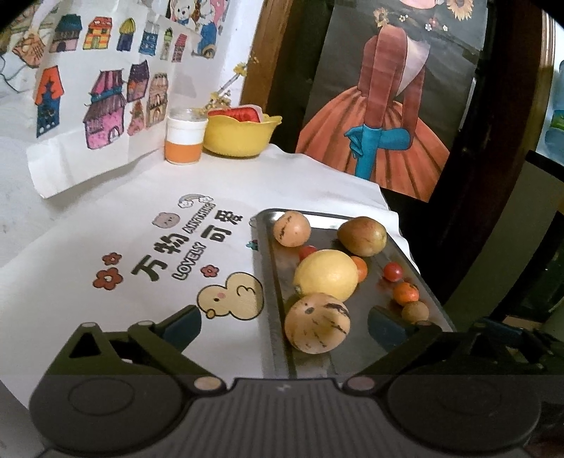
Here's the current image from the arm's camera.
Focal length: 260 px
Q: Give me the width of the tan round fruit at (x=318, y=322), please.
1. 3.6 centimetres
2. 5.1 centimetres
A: 2. 5.1 centimetres
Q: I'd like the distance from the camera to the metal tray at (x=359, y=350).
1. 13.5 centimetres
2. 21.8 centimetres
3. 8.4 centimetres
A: 2. 21.8 centimetres
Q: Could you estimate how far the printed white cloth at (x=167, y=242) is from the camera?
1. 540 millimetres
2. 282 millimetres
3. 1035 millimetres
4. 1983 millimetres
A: 2. 282 millimetres
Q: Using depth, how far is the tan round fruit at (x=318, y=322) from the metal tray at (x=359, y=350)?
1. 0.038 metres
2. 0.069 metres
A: 2. 0.069 metres
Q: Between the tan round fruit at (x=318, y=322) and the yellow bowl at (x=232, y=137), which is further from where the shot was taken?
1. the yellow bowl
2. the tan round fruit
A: 1. the yellow bowl
